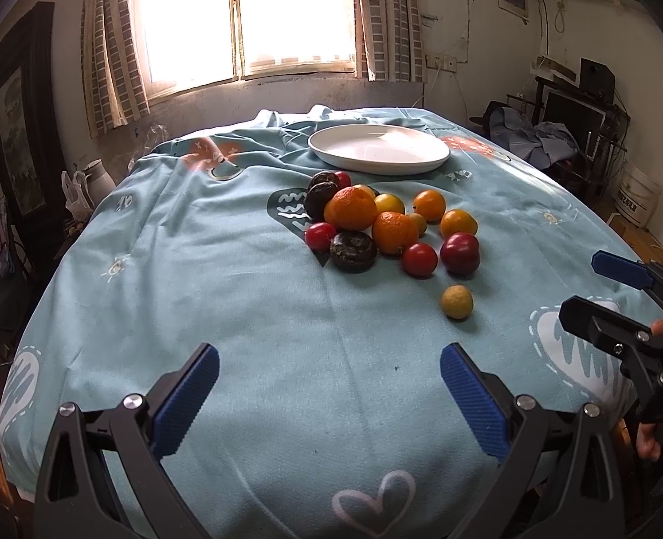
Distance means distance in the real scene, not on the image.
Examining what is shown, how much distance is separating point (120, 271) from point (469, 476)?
1.239 ft

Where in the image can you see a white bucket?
[639, 198]

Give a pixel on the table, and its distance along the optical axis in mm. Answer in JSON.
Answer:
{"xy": [196, 274], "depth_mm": 250}

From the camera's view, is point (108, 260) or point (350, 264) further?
point (108, 260)

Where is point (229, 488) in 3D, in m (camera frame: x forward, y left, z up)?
(0.103, 0.054, -0.118)

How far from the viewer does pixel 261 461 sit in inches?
4.62

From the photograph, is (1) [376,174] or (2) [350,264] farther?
(1) [376,174]

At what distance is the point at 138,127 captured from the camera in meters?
0.969

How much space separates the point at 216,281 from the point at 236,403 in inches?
4.99

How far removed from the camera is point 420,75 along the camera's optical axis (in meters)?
0.961

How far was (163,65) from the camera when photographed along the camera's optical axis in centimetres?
85.3

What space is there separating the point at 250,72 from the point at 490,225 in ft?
3.991

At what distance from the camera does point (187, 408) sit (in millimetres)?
76

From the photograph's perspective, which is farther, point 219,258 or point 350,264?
point 219,258

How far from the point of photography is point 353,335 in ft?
0.639

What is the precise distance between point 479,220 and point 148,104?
4.669ft

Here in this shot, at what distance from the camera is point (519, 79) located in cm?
102.5

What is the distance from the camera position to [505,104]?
3.335 ft

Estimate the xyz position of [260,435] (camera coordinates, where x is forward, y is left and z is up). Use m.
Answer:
(0.131, 0.040, -0.095)
